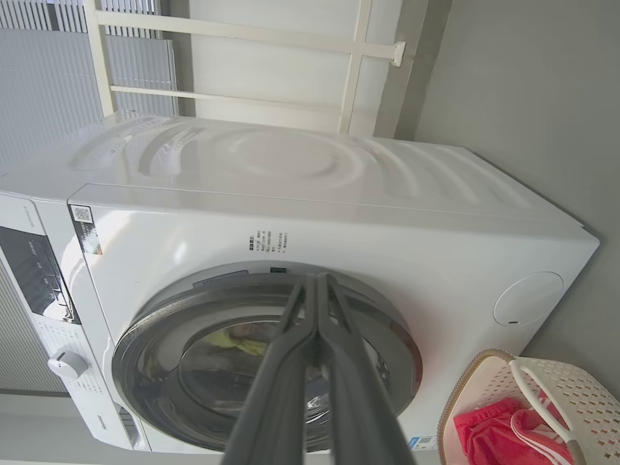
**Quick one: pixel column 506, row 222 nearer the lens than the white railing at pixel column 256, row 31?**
yes

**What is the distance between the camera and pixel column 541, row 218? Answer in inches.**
Approximately 17.0 in.

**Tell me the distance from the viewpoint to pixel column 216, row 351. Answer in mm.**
Roughly 477 mm.

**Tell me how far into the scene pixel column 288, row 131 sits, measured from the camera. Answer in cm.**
65.1 cm from the camera.

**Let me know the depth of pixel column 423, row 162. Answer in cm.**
Its depth is about 57.9 cm.

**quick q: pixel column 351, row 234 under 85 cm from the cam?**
yes

